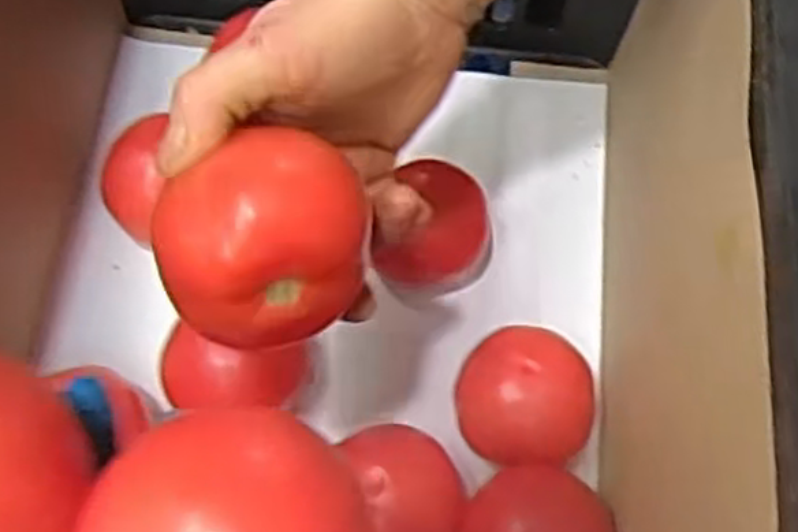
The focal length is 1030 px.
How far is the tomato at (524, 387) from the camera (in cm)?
49.0
